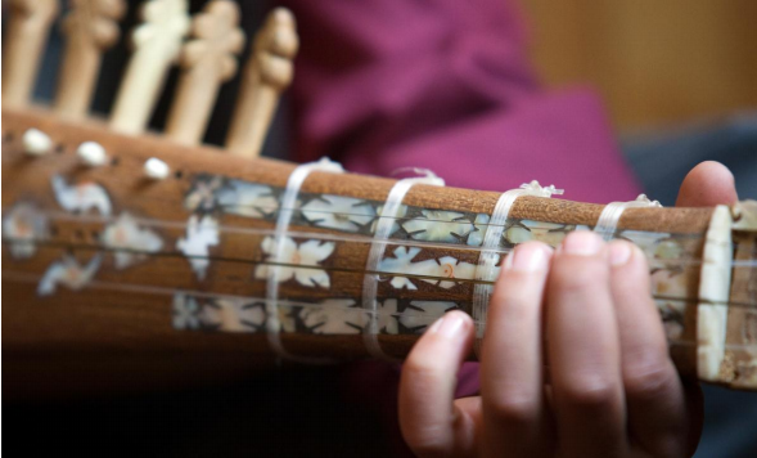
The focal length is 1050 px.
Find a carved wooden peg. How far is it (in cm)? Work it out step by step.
Location: (264, 82)
Endpoints: (240, 155), (287, 9)
Size in the image = sqrt((287 - 240)^2 + (155 - 9)^2) = 153 px
Physical size: about 4.6 cm
Depth = focal length * physical size / size in the image = 1050 * 4.6 / 153 = 31.6 cm
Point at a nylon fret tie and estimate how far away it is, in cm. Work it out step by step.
Location: (279, 252)
Endpoints: (276, 353), (302, 165)
Size in the image = sqrt((302 - 276)^2 + (353 - 165)^2) = 190 px
Physical size: about 4.9 cm
Depth = focal length * physical size / size in the image = 1050 * 4.9 / 190 = 27.1 cm
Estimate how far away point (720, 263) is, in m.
0.221
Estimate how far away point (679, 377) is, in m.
0.228
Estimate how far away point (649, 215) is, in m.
0.233
